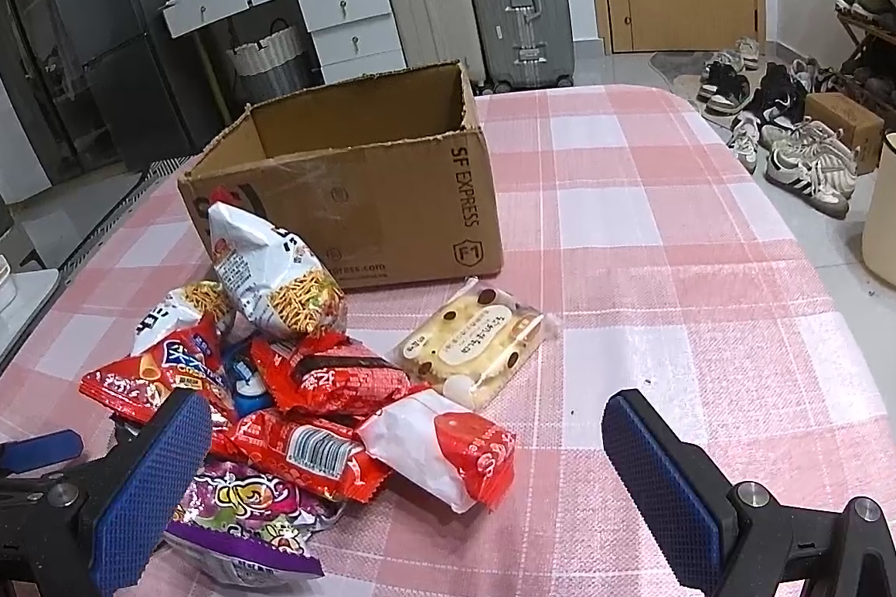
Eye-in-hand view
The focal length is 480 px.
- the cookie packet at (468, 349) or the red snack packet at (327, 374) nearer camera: the red snack packet
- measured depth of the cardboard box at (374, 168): 25 cm
